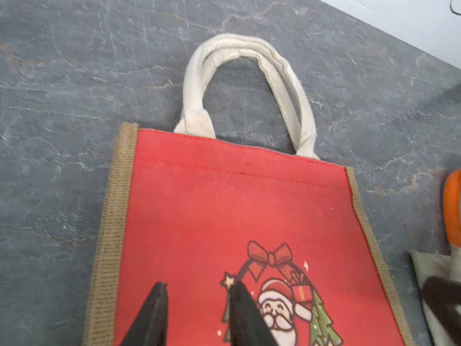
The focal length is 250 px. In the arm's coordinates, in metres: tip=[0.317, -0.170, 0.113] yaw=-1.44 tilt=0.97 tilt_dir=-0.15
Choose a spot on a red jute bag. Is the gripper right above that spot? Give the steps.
Red jute bag: at (218, 212)
Spot straight below the gripper: (145, 282)
Error right in the picture ≈ 0.050 m
Error up in the picture ≈ 0.047 m
Picture right, in the arm's axes = (cos(yaw), sin(yaw)) = (cos(-1.44), sin(-1.44)) = (0.130, -0.991)
Picture up, in the arm's axes = (-sin(yaw), cos(yaw)) = (0.991, 0.130)
Move = error right * picture right + error up * picture up = 0.050 * (0.130, -0.991) + 0.047 * (0.991, 0.130) = (0.053, -0.043) m
New position = tip + move = (0.317, -0.170) + (0.053, -0.043) = (0.370, -0.213) m
Distance to move = sqrt(0.053^2 + (-0.043)^2) = 0.068 m
Lined up (within 0.02 m)? 0.068 >= 0.02, so no
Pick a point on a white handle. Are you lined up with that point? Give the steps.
White handle: at (223, 47)
Spot straight below the gripper: (145, 282)
Error right in the picture ≈ 0.061 m
Error up in the picture ≈ 0.216 m
Picture right, in the arm's axes = (cos(yaw), sin(yaw)) = (cos(-1.44), sin(-1.44)) = (0.130, -0.991)
Picture up, in the arm's axes = (-sin(yaw), cos(yaw)) = (0.991, 0.130)
Move = error right * picture right + error up * picture up = 0.061 * (0.130, -0.991) + 0.216 * (0.991, 0.130) = (0.222, -0.032) m
New position = tip + move = (0.317, -0.170) + (0.222, -0.032) = (0.539, -0.202) m
Distance to move = sqrt(0.222^2 + (-0.032)^2) = 0.224 m
Lined up (within 0.02 m)? 0.224 >= 0.02, so no
